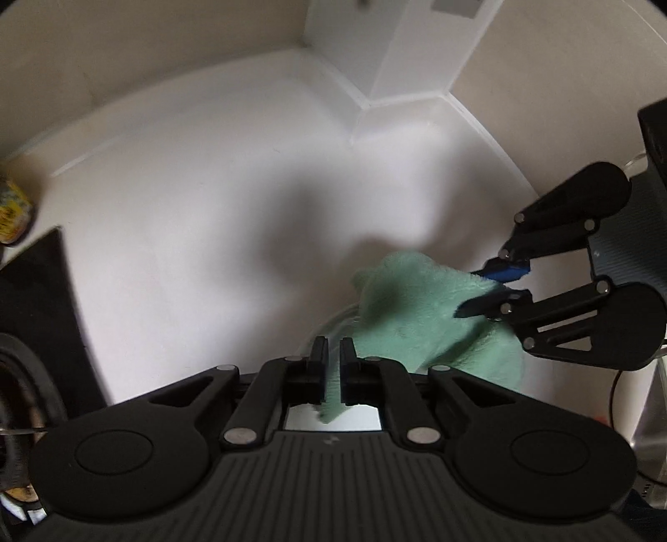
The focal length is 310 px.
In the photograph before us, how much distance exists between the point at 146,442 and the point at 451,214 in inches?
16.31

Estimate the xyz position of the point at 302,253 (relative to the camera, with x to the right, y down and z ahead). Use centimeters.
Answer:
(-3.8, -2.6, 32.3)

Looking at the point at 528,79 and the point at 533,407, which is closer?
the point at 533,407

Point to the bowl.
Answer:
(329, 329)

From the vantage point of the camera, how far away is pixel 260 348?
284 millimetres

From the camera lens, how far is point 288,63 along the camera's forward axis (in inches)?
15.71

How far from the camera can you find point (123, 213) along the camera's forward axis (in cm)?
27.6

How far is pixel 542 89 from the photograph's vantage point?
32.4 centimetres

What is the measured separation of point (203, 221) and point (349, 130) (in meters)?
0.227

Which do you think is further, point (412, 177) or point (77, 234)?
point (412, 177)

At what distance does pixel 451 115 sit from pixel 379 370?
1.549 feet

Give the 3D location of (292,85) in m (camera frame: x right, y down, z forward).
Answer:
(-0.068, -0.281, 0.388)

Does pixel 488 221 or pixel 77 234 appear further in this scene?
pixel 488 221

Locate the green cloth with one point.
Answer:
[420,317]

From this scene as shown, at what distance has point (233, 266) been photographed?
29.8 centimetres

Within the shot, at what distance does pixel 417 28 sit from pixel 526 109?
0.730 feet

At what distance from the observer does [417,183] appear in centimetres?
39.4

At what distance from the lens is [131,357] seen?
243 millimetres

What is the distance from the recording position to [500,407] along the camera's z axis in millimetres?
66
